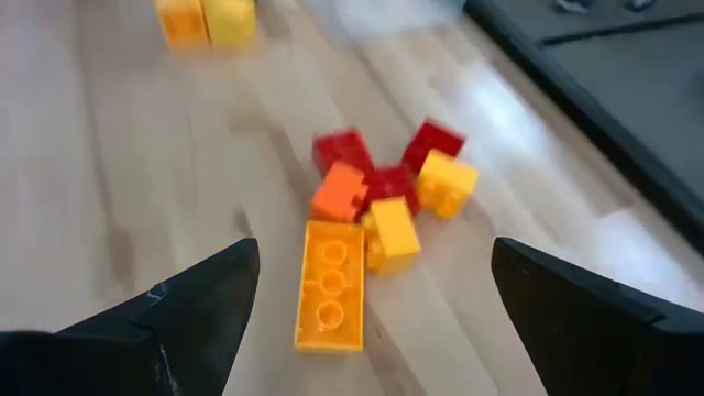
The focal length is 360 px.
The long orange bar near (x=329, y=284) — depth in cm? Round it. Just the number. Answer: 18
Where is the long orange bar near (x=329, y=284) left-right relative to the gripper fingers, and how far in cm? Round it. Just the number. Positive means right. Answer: -2
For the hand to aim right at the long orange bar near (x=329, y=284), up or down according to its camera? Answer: down
